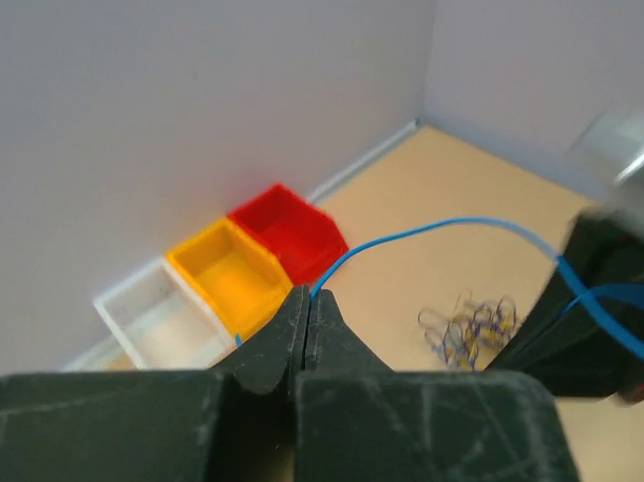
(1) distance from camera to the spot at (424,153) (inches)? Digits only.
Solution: 35
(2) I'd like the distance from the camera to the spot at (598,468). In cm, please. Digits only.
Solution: 49
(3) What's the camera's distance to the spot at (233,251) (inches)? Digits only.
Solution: 29
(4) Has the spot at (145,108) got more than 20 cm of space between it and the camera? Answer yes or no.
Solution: Yes.
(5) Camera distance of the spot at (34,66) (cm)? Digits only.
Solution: 41
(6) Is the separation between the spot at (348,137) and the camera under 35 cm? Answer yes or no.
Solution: No.
